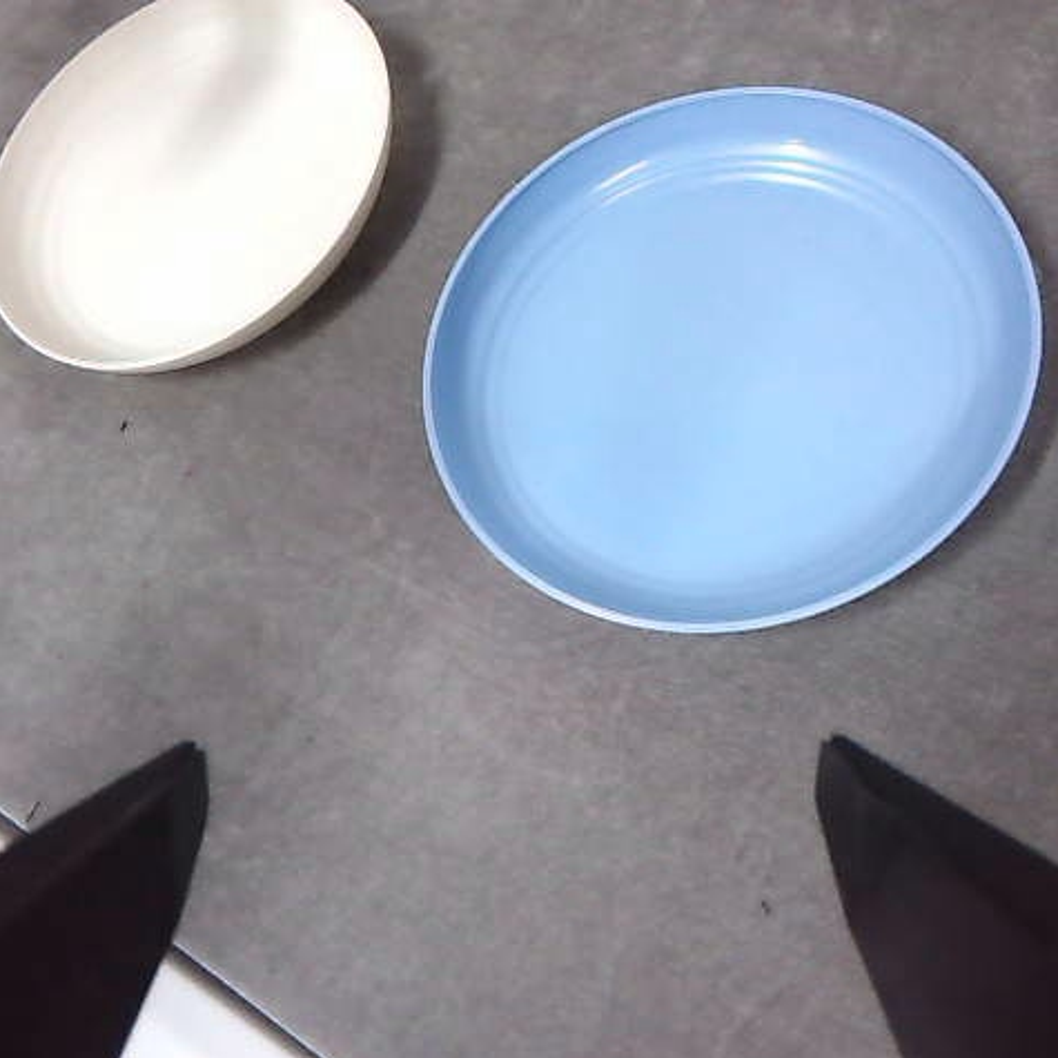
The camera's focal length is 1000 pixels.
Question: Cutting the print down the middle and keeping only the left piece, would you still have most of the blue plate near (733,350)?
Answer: no

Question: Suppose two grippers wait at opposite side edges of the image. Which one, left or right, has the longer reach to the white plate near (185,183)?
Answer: right

